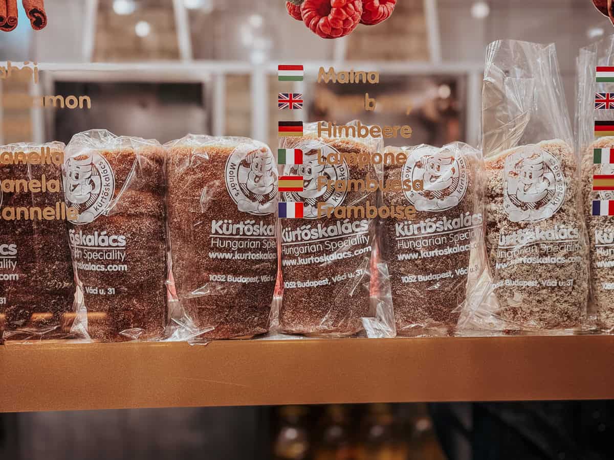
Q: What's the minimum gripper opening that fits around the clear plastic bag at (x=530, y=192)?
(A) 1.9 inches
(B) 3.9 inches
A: (B)
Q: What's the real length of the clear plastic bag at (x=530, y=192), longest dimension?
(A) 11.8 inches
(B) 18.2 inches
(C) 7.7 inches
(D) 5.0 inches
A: (A)
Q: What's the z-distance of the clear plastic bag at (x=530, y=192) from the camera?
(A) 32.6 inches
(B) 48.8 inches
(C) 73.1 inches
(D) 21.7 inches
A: (A)
